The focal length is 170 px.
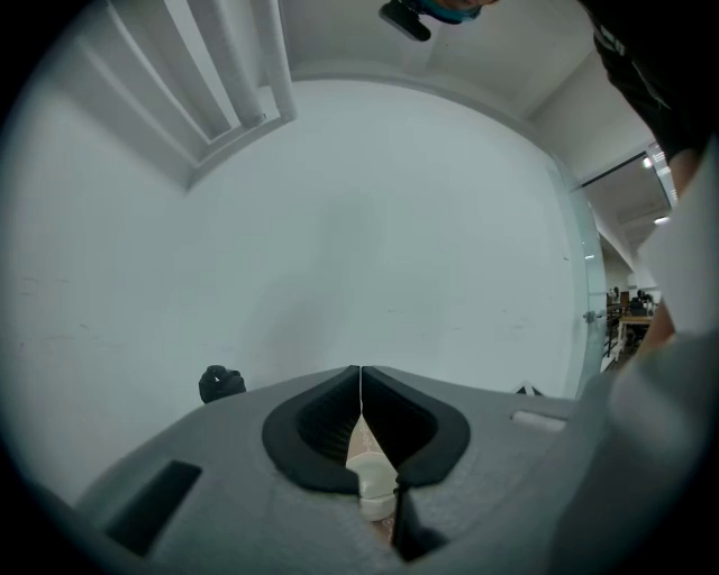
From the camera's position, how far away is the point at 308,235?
0.591 meters

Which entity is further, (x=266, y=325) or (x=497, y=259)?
(x=497, y=259)

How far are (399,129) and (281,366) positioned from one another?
1.204 meters

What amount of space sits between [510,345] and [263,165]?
1398mm

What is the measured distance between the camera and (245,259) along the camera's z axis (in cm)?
56.2

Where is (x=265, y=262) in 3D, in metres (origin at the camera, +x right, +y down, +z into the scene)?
(-0.344, -0.084, 0.568)

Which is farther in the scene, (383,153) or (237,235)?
(383,153)

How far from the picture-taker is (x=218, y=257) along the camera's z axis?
0.551 metres

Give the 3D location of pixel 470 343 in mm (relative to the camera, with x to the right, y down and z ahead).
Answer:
(445, 235, 599)

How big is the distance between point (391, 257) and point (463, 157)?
2.397ft

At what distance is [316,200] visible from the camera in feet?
1.993

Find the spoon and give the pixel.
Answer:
[373, 477]

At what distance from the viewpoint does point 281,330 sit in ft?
1.806

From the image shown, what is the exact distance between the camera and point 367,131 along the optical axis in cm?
66.5

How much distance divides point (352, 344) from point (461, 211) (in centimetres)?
71.8

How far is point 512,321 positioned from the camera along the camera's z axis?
0.625 metres

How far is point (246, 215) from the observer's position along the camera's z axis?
0.579m

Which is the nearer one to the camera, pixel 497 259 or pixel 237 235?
pixel 237 235
